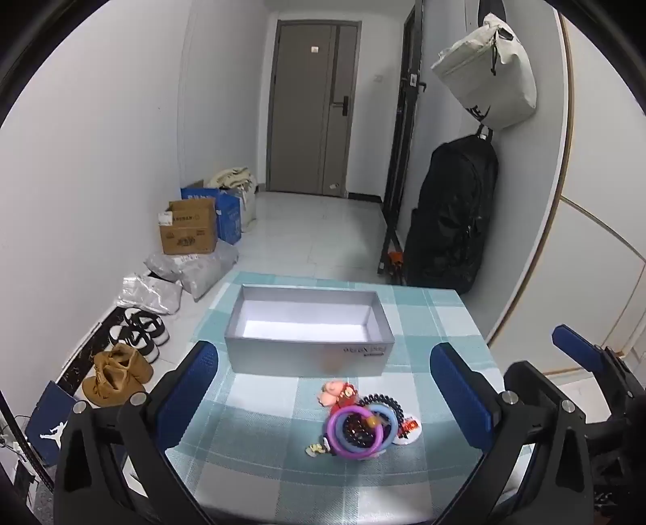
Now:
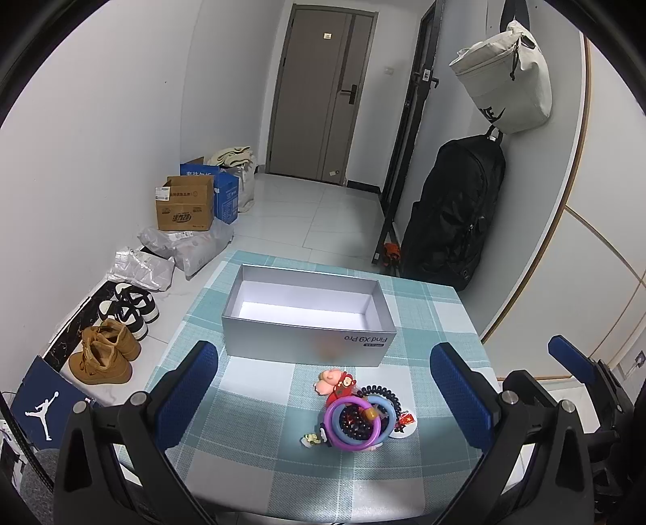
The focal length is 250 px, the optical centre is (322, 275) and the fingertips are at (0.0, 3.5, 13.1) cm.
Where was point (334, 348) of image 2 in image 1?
[335, 360]
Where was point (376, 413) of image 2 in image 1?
[378, 421]
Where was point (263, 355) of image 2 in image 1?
[268, 371]
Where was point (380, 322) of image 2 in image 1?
[379, 332]
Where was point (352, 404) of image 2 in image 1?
[354, 414]
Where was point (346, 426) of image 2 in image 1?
[350, 434]
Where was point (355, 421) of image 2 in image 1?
[359, 429]
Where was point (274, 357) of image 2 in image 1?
[278, 372]
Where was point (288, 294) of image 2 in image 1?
[290, 310]
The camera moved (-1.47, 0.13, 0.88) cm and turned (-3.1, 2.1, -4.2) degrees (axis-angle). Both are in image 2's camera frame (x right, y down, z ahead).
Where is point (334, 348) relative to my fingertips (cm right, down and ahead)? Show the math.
Same point in image 1: (335, 360)
Lens distortion: small
With the camera's turn undone = (335, 360) rotated by (3.1, -2.1, 4.2) degrees = (320, 345)
Parallax in x = 320 - 334 = -14 px
Pixels from centre = 320 - 322 = -2 px
Depth = (focal length * move right - pixels from centre * move ahead) / parallax = (250 * (-1.47) - (-2) * 0.88) / (-14) = (-367.5 - (-1.76)) / (-14) = -365.74 / (-14) = 26.1 cm
Right of the camera ≈ 1.2 cm
Down from the camera ≈ 7.9 cm
From the fingertips = (right, down, depth) - fingertips = (1.2, 7.9, 26.1) - (0.0, 3.5, 13.1) = (1.2, 4.4, 13.0) cm
Between the fingers? no
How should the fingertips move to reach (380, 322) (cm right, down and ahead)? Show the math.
Same point in image 1: (379, 332)
Lens distortion: too large to triangulate
Depth ≈ 29.6 cm
Right of the camera ≈ 7.0 cm
Down from the camera ≈ 5.7 cm
From the fingertips = (right, down, depth) - fingertips = (7.0, 5.7, 29.6) - (0.0, 3.5, 13.1) = (7.0, 2.2, 16.5) cm
Between the fingers? no
